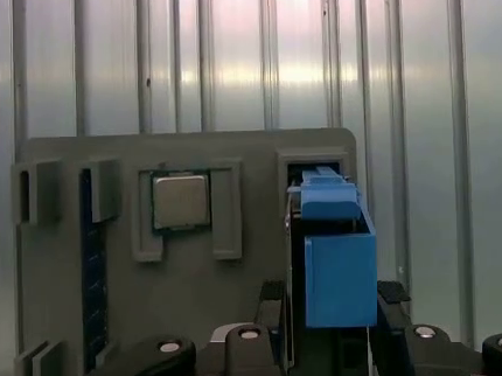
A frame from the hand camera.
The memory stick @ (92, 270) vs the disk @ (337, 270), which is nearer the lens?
the disk
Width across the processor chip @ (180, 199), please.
32 mm
